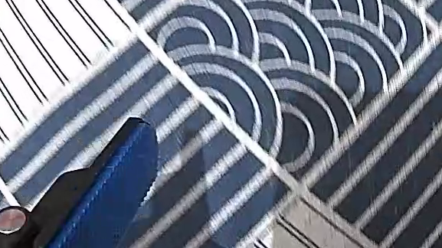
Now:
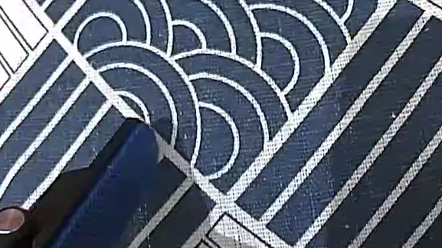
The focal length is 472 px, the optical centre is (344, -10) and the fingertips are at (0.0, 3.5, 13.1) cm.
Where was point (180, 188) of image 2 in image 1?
[260, 176]
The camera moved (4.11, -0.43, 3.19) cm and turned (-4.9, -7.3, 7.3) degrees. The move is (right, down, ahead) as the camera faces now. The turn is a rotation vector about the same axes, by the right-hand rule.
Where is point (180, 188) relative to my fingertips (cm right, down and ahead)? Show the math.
Same point in image 1: (260, 176)
Lens distortion: too large to triangulate
Depth ~ 10.9 cm
Right of the camera ~ -4.2 cm
Down from the camera ~ 5.1 cm
From the fingertips = (right, down, depth) - fingertips = (-4.2, 5.1, 10.9) - (0.0, 3.5, 13.1) = (-4.2, 1.6, -2.2) cm
Is that point where the fingertips would close? maybe
